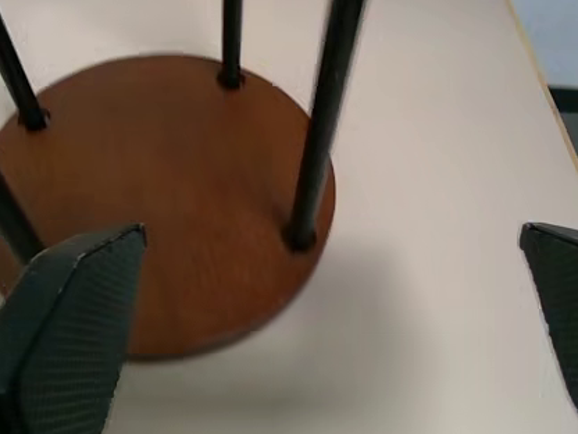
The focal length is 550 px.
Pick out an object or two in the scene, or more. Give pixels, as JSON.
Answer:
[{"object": "wire cup holder", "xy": [156, 206]}]

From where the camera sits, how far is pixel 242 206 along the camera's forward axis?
0.161 metres

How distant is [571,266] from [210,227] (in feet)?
0.316

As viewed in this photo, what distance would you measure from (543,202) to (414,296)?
0.065 m

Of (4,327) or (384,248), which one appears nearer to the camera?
(4,327)

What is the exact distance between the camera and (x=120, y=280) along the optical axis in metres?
0.089

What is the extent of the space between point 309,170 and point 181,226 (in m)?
0.045

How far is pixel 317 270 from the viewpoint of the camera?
161 mm

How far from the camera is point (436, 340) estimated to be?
0.151m

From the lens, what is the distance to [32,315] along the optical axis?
6.4cm

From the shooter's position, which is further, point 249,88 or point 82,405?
point 249,88

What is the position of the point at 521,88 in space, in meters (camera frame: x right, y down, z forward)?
(0.093, -0.052, 0.219)

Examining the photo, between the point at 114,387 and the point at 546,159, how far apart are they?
17.4cm

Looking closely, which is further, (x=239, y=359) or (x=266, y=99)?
(x=266, y=99)

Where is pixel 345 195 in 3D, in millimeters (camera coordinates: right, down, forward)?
(18, -7, 176)

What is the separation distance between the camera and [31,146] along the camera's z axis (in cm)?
16.9

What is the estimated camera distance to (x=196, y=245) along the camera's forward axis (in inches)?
6.04

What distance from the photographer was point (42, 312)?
0.210ft
